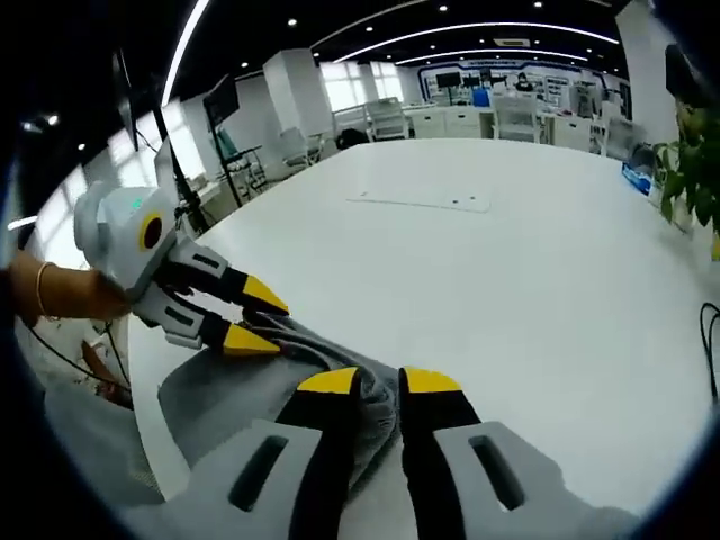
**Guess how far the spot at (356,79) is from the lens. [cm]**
Depth: 484.1 centimeters.

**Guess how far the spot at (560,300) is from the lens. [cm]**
Depth: 18.3 centimeters.

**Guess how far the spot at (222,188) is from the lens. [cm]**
Depth: 186.7 centimeters.

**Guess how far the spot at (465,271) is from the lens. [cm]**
Depth: 25.2 centimeters.

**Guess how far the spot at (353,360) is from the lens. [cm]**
Depth: 16.2 centimeters.

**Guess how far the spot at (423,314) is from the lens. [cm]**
Depth: 22.2 centimeters.

